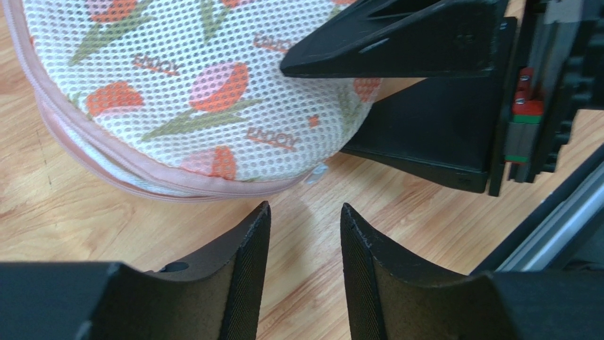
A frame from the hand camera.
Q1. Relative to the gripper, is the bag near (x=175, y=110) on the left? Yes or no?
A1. Yes.

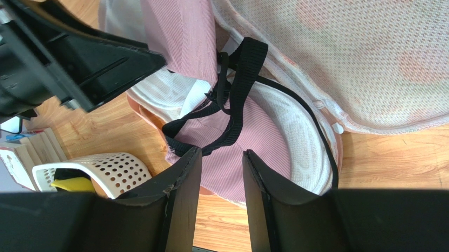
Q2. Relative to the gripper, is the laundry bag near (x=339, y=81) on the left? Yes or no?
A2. No.

